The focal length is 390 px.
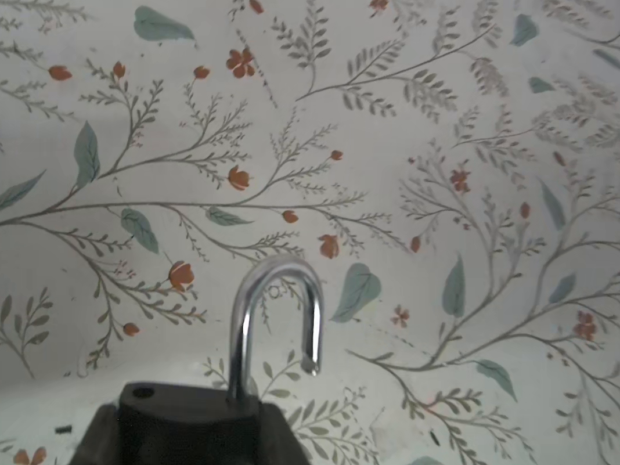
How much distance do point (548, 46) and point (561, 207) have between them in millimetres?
113

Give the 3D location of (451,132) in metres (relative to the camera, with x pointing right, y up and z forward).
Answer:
(0.079, 0.057, 0.266)

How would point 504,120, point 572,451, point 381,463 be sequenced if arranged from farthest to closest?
point 504,120, point 572,451, point 381,463

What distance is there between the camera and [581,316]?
11.25 inches

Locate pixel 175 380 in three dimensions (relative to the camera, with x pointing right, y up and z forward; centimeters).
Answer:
(-5.7, -5.9, 15.9)

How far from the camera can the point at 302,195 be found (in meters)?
0.206

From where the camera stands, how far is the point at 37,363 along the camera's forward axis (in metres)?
0.133

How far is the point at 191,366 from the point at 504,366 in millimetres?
171

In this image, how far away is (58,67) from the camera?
0.152 metres

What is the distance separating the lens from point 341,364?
0.658 feet

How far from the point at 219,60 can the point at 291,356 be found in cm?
14.3

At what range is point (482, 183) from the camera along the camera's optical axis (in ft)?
0.885

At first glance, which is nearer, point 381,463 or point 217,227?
point 217,227

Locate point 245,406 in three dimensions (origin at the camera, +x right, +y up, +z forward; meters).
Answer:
(-0.015, -0.036, 0.088)

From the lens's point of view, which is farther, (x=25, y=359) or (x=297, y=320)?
(x=297, y=320)

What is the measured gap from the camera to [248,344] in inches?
3.78

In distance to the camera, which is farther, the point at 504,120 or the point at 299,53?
the point at 504,120

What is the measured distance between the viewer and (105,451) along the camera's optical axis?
7.0 cm

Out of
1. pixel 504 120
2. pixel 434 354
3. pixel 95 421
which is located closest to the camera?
pixel 95 421

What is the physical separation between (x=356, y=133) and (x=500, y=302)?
0.118 m

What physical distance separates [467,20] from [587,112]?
0.341 feet

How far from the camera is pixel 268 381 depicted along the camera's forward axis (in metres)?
0.180

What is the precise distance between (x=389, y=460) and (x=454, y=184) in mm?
143
